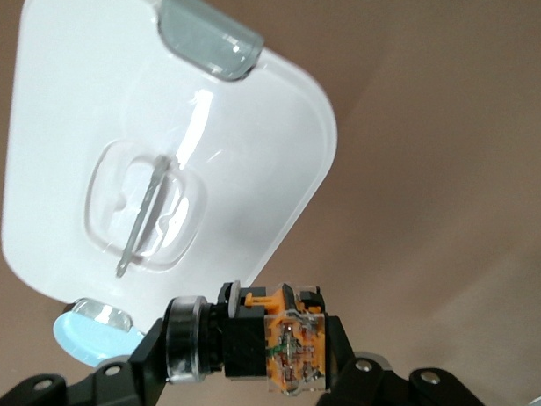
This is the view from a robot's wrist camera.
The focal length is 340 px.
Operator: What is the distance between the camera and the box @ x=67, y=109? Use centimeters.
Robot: approximately 25.3 cm
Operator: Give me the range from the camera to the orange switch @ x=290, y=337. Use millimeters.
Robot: approximately 133 mm
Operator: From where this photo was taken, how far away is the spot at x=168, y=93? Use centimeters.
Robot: approximately 24.0 cm
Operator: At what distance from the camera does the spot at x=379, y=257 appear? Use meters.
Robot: approximately 0.499 m
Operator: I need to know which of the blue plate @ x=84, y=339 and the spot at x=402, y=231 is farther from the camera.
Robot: the blue plate @ x=84, y=339
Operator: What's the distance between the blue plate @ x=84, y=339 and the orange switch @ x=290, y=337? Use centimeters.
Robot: approximately 68.7 cm
